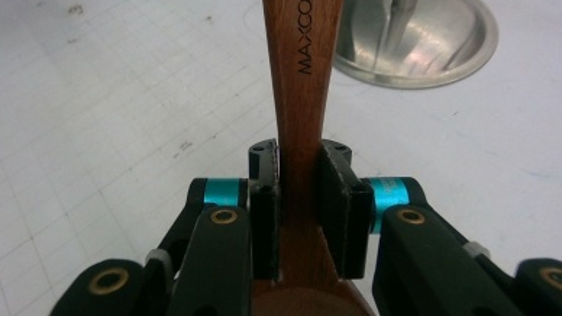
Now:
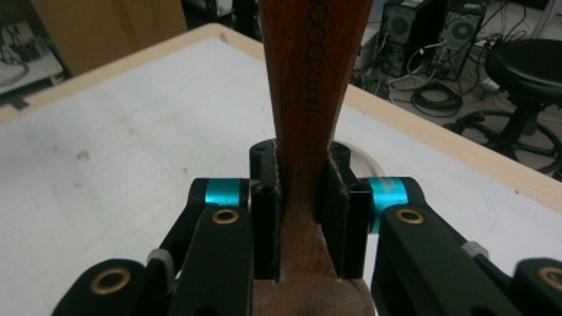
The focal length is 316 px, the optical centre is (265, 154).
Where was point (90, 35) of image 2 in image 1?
out of view
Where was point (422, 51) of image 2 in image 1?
out of view
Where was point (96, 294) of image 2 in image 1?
on the gripper
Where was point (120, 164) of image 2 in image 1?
[124, 16]
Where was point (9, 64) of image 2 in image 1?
out of view
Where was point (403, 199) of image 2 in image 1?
on the gripper
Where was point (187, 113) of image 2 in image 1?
out of view
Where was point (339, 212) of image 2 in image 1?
on the gripper
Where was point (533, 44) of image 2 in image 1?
out of view
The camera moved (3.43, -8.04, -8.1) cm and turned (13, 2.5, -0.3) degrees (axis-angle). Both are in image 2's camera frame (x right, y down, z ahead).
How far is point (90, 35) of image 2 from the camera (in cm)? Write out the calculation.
In image 1: out of view, so can't triangulate
Estimated depth ≈ 168.1 cm
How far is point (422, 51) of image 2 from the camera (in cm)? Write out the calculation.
In image 1: out of view, so can't triangulate
Estimated depth ≈ 149.6 cm
